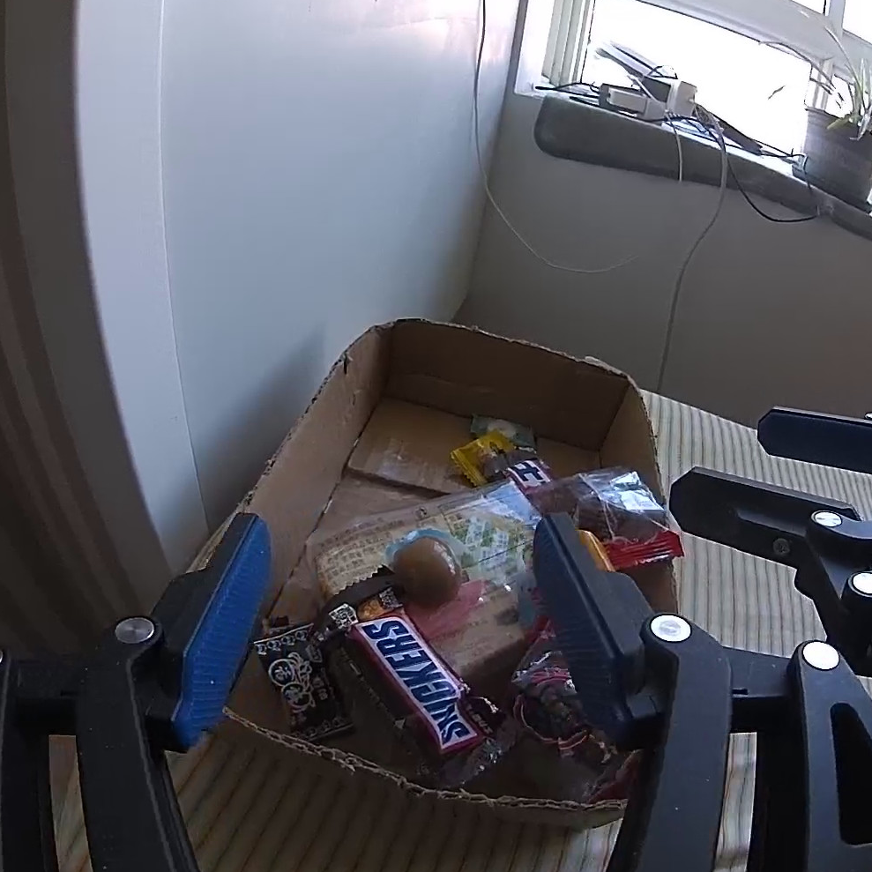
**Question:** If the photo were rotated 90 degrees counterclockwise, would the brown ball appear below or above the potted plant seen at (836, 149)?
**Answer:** below

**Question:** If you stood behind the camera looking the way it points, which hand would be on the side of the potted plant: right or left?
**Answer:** right

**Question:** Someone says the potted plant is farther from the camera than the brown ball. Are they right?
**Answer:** yes

